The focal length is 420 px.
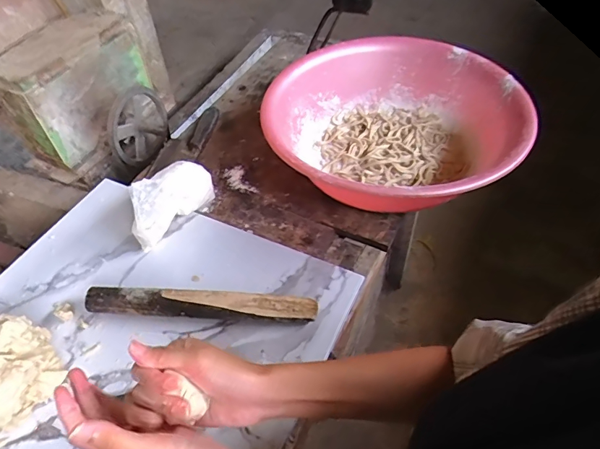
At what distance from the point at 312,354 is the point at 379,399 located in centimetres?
17.8

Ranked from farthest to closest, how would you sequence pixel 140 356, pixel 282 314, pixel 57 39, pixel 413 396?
pixel 57 39 > pixel 282 314 > pixel 413 396 > pixel 140 356

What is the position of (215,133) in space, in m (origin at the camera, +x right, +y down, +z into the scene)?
(-0.163, -0.175, 0.818)

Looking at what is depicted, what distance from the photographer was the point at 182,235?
2.191 feet

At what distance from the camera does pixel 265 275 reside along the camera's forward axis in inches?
23.89

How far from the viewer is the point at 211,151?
0.79 metres

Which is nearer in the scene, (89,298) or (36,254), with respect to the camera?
(89,298)

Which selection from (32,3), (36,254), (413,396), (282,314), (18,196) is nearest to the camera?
(413,396)

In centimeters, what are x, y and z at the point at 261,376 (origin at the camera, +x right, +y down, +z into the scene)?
(-3.1, 12.1, 33.7)

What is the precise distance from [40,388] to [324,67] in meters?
0.69

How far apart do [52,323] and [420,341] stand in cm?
127.1

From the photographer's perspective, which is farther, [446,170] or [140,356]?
[446,170]

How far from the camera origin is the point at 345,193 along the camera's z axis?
58.5cm

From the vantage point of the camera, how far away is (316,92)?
0.81 meters

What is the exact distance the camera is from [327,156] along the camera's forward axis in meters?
0.77

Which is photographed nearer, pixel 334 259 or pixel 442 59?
pixel 334 259

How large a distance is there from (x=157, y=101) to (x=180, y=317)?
0.74 meters

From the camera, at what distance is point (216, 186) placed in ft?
2.46

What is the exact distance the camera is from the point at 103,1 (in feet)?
5.49

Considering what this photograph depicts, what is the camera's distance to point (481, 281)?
69.16 inches

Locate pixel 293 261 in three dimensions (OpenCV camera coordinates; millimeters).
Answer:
(-9, 54, 616)

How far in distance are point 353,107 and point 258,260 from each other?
1.309ft

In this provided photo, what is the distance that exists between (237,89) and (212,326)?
22.84 inches
